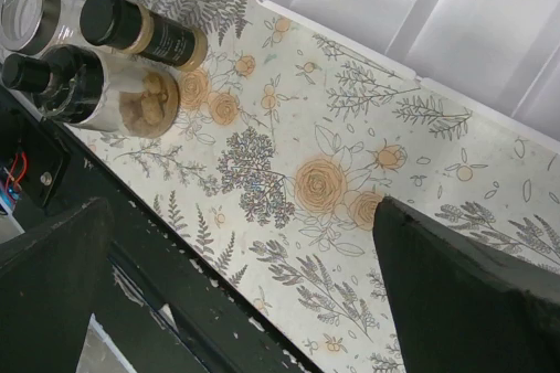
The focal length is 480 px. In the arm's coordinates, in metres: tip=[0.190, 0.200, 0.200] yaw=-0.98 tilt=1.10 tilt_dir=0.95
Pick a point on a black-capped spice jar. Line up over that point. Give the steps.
Black-capped spice jar: pixel (119, 24)
Spot straight below the gripper: (411, 198)
Offset right in the picture ~ -0.166 m
Offset up in the picture ~ 0.120 m
Picture right, in the arm's axes = (cos(yaw), sin(yaw)) = (cos(-0.98), sin(-0.98)) = (0.557, -0.830)
Picture up, in the arm's axes = (-sin(yaw), cos(yaw)) = (0.830, 0.557)
Move = offset right * picture right + offset up * picture up = -0.166 * (0.557, -0.830) + 0.120 * (0.830, 0.557) = (0.007, 0.205) m
Target = tip + move = (0.190, 0.200) + (0.007, 0.205) = (0.197, 0.405) m
Length of the move = sqrt(0.007**2 + 0.205**2) = 0.205 m
Lined up to begin with (within 0.02 m)? 0.205 >= 0.02, so no
